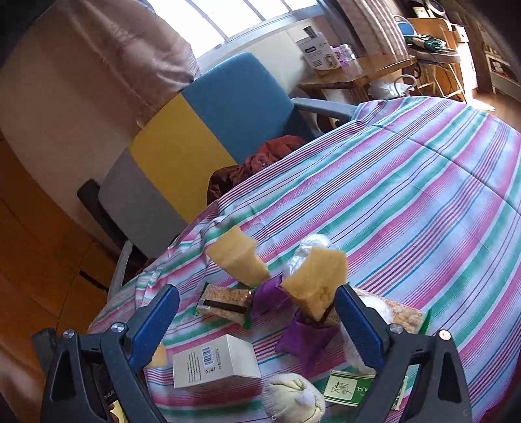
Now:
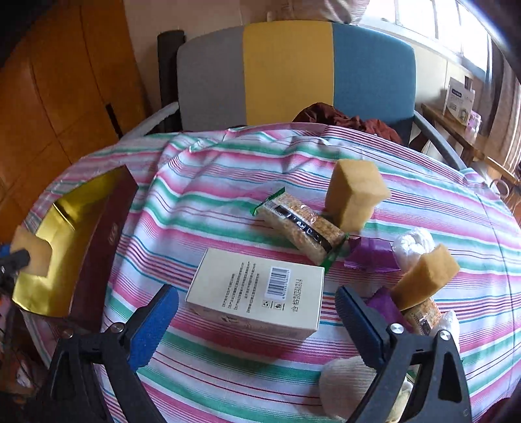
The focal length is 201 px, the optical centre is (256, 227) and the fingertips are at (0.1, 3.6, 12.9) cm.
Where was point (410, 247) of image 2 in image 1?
[295, 267]
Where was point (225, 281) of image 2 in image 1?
[185, 369]
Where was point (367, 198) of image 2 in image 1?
[241, 261]
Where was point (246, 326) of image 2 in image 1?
[214, 386]
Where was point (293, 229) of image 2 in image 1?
[217, 312]
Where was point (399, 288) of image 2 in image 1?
[300, 309]
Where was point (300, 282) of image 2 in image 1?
[217, 350]
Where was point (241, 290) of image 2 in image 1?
[194, 369]
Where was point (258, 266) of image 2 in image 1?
[196, 352]
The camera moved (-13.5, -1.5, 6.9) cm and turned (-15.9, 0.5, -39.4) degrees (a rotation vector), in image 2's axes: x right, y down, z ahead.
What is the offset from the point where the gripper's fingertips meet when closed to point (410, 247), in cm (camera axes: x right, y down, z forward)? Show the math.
Match in image 1: (295, 267)
Lens distortion: too large to triangulate
Depth: about 16.0 cm
Right of the camera: about 15.8 cm
Down from the camera: about 2.1 cm
From the fingertips = (right, down, depth) - fingertips = (15.8, 2.1, 16.0) - (0.1, 3.6, 12.9) = (15.7, -1.5, 3.1) cm
Would closing now pinch that exact spot? no
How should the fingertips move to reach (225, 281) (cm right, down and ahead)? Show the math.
Match in image 1: (185, 369)
Lens distortion: too large to triangulate
Depth: about 14.6 cm
Right of the camera: about -2.3 cm
Down from the camera: about 4.1 cm
From the fingertips = (right, down, depth) - fingertips = (-2.3, 4.1, 14.6) - (0.1, 3.6, 12.9) = (-2.4, 0.5, 1.7) cm
Would closing now pinch that exact spot? no
